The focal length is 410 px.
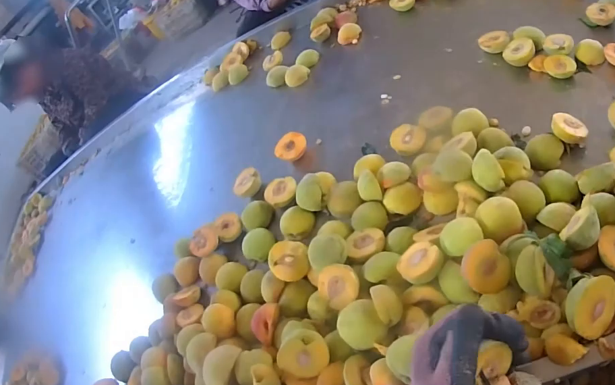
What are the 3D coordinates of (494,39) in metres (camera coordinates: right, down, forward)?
(0.326, -0.293, 0.669)

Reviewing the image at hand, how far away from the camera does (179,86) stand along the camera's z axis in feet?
4.10

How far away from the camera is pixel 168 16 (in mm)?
3079

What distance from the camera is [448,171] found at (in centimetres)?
51.5

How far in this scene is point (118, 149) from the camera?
1375 mm

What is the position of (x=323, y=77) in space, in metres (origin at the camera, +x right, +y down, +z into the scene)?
(0.027, -0.257, 0.910)

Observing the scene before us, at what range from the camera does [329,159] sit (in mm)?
733

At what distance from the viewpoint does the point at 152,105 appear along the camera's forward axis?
129.6cm

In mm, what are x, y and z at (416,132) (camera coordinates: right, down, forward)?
(169, -96, 635)

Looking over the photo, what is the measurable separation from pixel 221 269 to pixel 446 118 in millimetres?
444

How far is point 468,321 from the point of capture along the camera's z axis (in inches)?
10.43

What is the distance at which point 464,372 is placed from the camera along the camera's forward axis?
0.26 metres

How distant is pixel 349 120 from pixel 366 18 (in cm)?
39.3

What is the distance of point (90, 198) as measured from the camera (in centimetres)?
129.4
